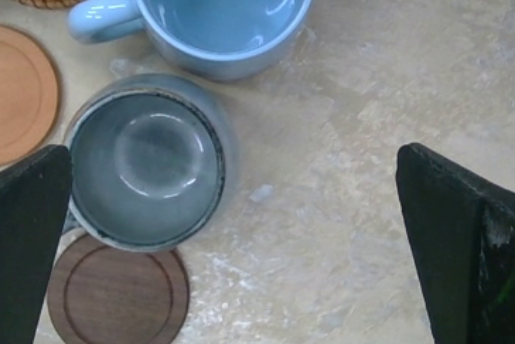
depth to the grey cup near <146, 159>: 34.7 cm.
gripper lateral delta to the grey cup near <146, 159>: 5.5 cm to the left.
